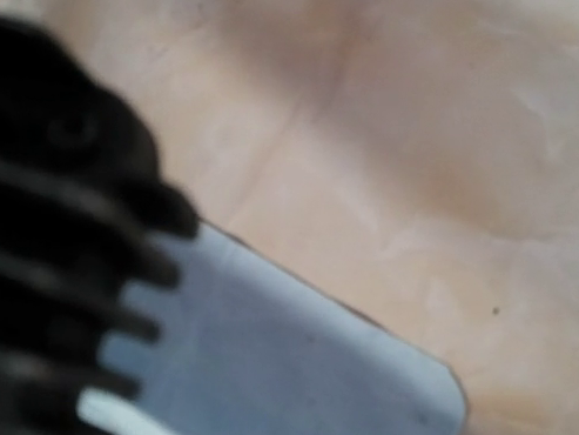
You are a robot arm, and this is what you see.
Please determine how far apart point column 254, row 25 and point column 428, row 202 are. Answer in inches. Around 2.3 inches.
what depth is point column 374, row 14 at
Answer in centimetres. Around 12.9 centimetres.
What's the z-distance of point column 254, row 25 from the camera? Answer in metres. Around 0.138 metres.
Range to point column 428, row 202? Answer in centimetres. Around 12.2 centimetres.
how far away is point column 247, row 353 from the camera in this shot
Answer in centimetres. Around 13.0 centimetres.
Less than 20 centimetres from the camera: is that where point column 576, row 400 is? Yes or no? Yes.
